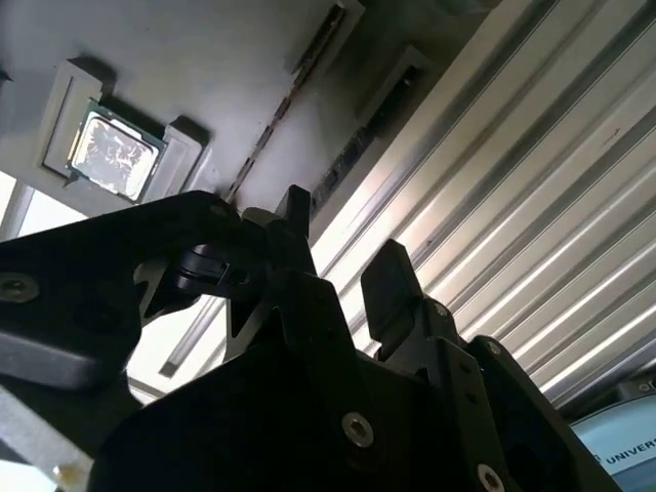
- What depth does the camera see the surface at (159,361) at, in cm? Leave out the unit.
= 26.9
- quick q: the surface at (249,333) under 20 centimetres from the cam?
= yes
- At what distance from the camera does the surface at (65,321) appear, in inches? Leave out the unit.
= 2.5
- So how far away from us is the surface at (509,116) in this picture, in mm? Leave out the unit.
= 193
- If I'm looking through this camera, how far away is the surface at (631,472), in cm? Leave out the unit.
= 27.1
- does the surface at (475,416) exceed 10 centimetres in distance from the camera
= no
